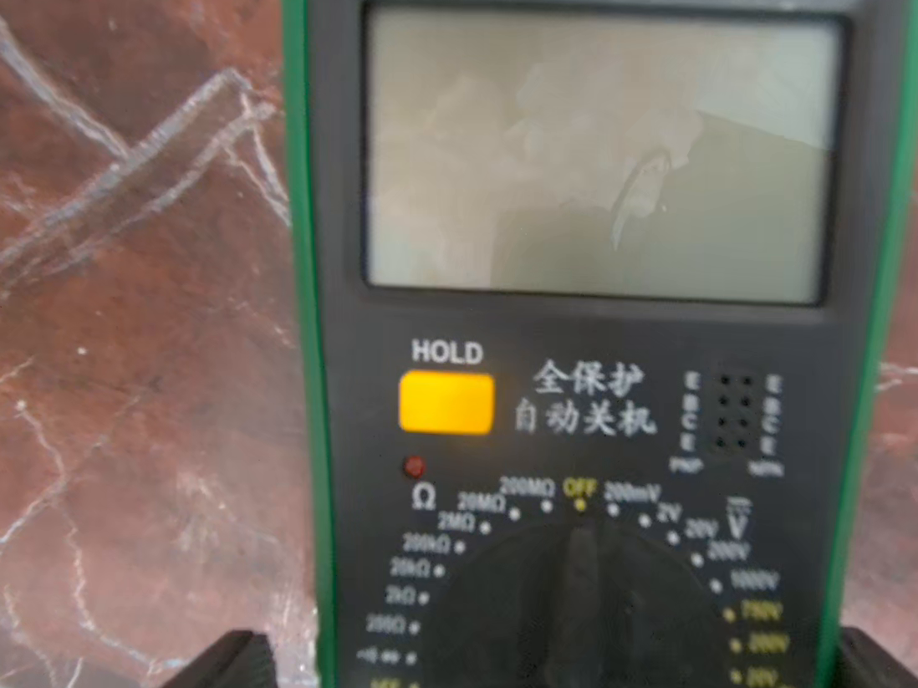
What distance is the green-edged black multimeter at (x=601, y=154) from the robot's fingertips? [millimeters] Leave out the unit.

77

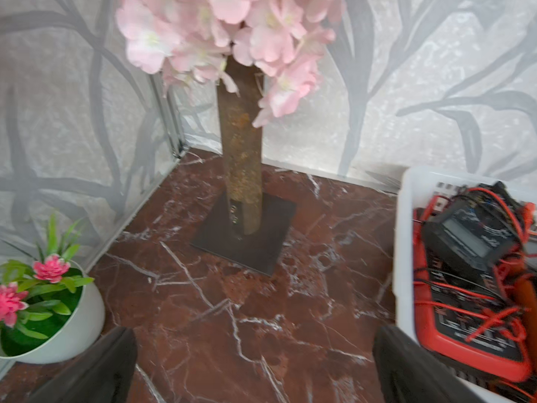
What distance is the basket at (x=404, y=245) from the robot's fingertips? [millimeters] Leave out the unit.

245

